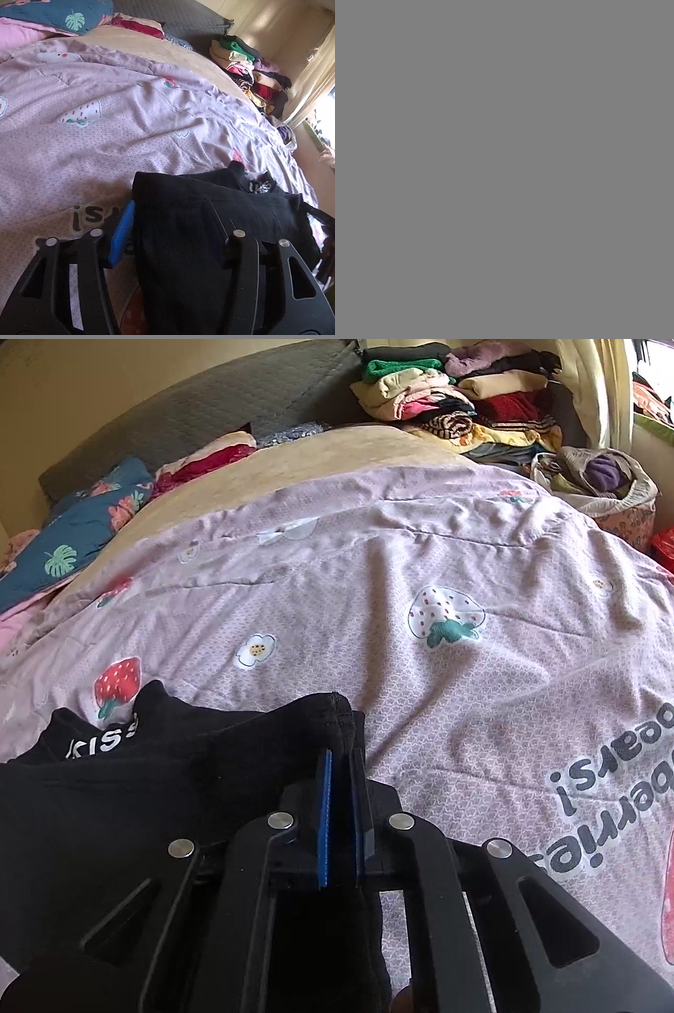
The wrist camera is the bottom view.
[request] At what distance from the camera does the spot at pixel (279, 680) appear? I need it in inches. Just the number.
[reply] 8.0
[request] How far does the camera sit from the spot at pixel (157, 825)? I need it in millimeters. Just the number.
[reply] 135
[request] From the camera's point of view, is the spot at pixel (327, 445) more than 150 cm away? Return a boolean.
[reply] False
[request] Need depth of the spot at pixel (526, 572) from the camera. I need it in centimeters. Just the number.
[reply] 22.1
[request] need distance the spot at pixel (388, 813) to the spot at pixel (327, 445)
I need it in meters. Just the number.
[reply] 1.114
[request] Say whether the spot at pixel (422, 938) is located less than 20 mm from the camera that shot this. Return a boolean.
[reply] False
